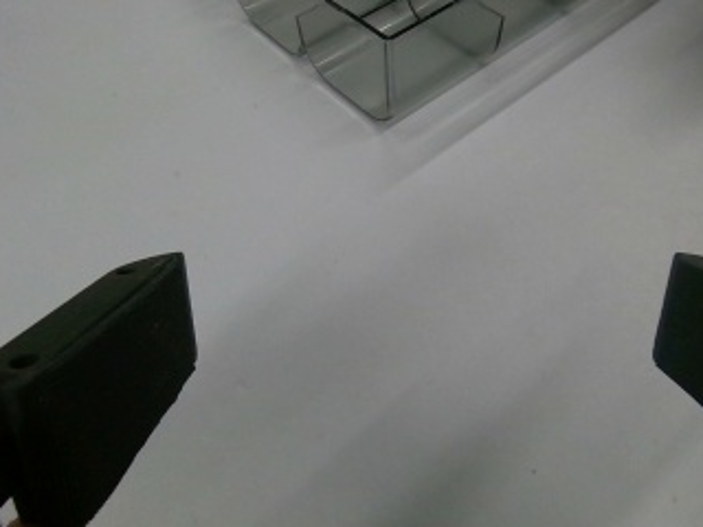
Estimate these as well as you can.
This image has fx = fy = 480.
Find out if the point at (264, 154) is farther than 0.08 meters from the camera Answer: Yes
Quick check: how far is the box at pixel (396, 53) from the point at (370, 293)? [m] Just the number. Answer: 0.083
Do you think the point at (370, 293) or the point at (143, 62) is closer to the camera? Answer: point at (370, 293)
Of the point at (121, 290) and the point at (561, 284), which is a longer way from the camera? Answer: point at (561, 284)
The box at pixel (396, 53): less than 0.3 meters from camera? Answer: Yes
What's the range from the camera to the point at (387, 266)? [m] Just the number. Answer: 0.165
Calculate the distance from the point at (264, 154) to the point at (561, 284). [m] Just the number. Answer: 0.126
